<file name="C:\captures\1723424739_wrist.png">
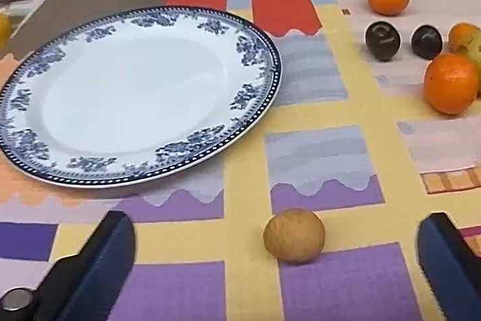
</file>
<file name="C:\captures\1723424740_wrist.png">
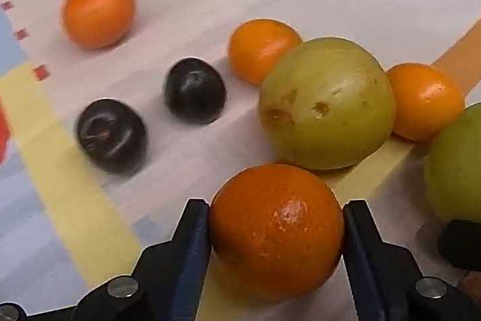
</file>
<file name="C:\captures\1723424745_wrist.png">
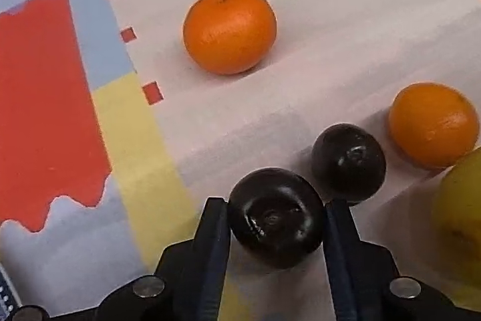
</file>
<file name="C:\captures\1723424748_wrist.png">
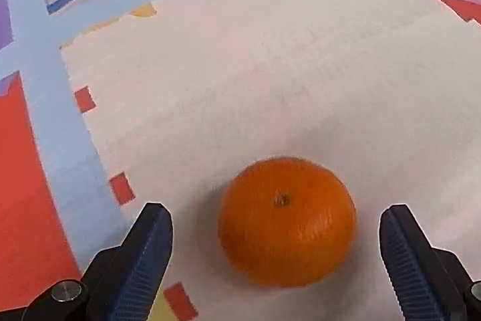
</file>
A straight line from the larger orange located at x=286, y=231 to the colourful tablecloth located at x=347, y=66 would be 3.7 in long.
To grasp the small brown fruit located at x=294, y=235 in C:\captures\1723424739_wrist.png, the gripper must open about 1.1 in.
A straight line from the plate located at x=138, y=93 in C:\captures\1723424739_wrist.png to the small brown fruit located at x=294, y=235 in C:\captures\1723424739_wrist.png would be 6.5 in long.
